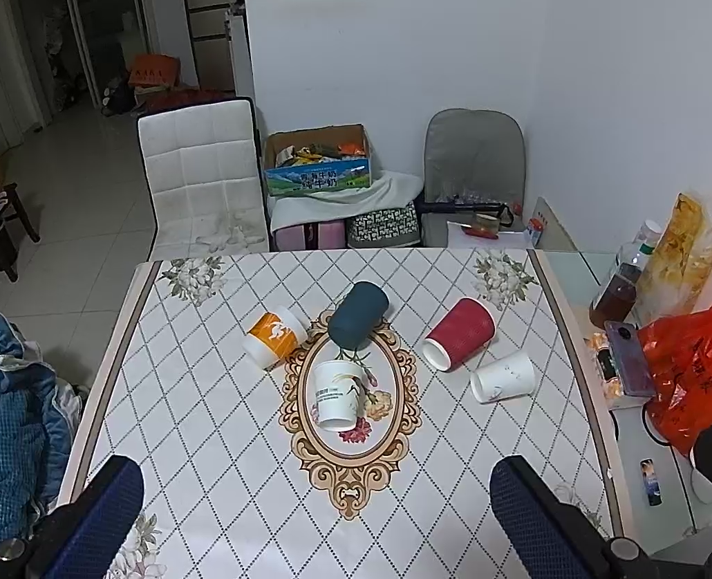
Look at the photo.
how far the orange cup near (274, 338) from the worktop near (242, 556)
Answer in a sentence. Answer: The straight-line distance between the orange cup near (274, 338) and the worktop near (242, 556) is 33 centimetres.
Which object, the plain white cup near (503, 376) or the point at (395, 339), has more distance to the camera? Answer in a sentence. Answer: In terms of distance to the camera, between the plain white cup near (503, 376) and the point at (395, 339) the larger belongs to the point at (395, 339).
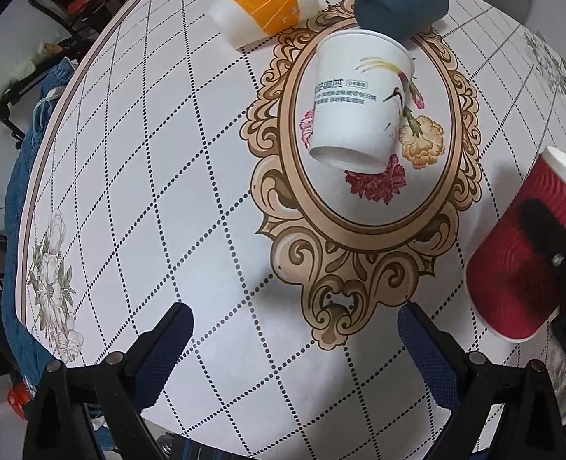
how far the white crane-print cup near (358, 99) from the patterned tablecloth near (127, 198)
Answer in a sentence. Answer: The straight-line distance between the white crane-print cup near (358, 99) and the patterned tablecloth near (127, 198) is 21 centimetres.
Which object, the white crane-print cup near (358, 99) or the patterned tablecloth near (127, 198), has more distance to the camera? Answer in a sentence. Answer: In terms of distance to the camera, between the white crane-print cup near (358, 99) and the patterned tablecloth near (127, 198) the larger belongs to the patterned tablecloth.
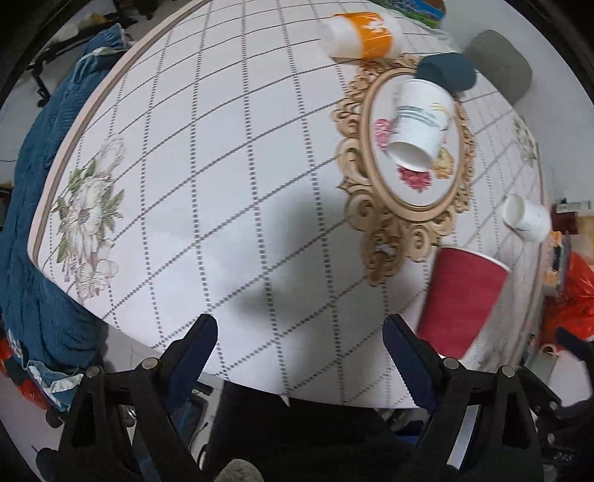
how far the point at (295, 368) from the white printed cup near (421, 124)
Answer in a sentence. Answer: The straight-line distance between the point at (295, 368) and the white printed cup near (421, 124) is 27 centimetres.
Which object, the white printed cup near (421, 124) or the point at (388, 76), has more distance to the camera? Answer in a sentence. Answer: In terms of distance to the camera, between the white printed cup near (421, 124) and the point at (388, 76) the larger belongs to the point at (388, 76).
